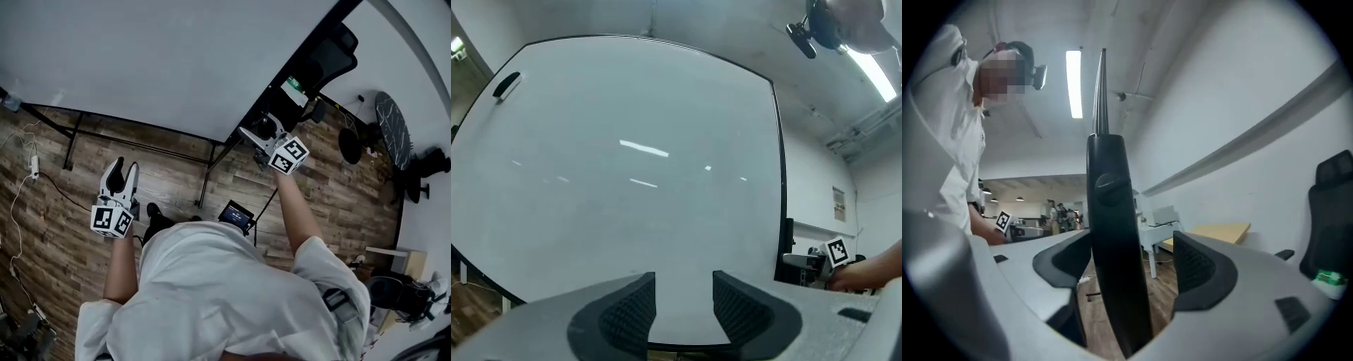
Determine the distance from the whiteboard at (621, 176) to point (587, 137). In cm, please.
Answer:
around 12.5 cm
distance point (698, 140) and point (558, 167)
In cm, please.
Answer:
around 31.8 cm
Point (752, 205) from point (790, 112), distance? In cm, please.
Answer:
around 266.6 cm
What distance separates point (566, 261) from point (683, 88)? In cm, please.
Answer:
around 50.0 cm
I want to know how far the whiteboard at (621, 176) is from the camera. In cm, please.
Answer:
around 29.9 cm
Is point (752, 205) at less than 53 cm from the camera? Yes or no?
Answer:
yes
Judging by depth only, is point (558, 167) nearer to the viewer than point (790, 112)? Yes or no?
Answer:
yes
Of point (566, 261) and point (698, 140), which has the smaller depth?
Answer:
point (566, 261)
